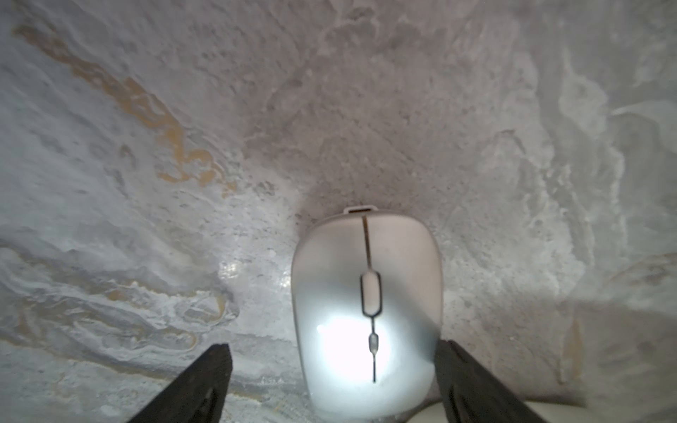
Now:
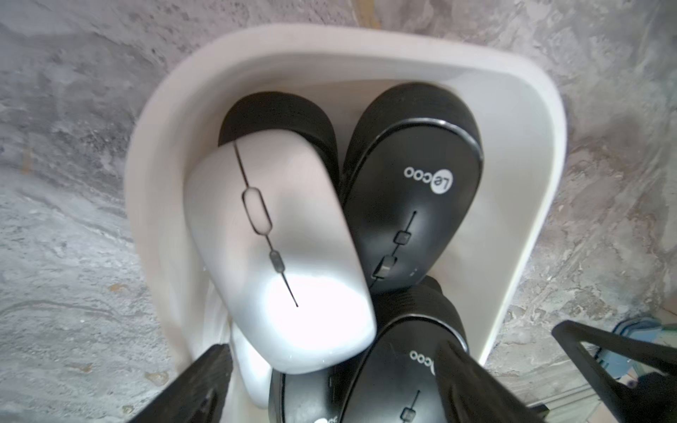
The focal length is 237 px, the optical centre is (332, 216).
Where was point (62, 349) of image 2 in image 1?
out of view
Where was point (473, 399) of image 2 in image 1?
on the gripper
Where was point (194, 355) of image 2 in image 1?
moved
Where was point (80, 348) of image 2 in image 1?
out of view
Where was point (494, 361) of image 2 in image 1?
out of view
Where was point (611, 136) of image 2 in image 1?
out of view
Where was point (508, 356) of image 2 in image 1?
out of view
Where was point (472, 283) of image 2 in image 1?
out of view
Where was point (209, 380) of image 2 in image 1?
on the gripper
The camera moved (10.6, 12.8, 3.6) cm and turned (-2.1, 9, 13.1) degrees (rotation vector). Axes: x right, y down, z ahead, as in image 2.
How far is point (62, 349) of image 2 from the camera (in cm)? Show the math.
Match in image 1: out of view, so can't triangulate
Depth by eye ≈ 13.8 cm
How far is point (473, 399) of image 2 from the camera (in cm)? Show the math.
Match in image 1: it moves with the camera, so can't triangulate
Depth by eye ≈ 7.0 cm
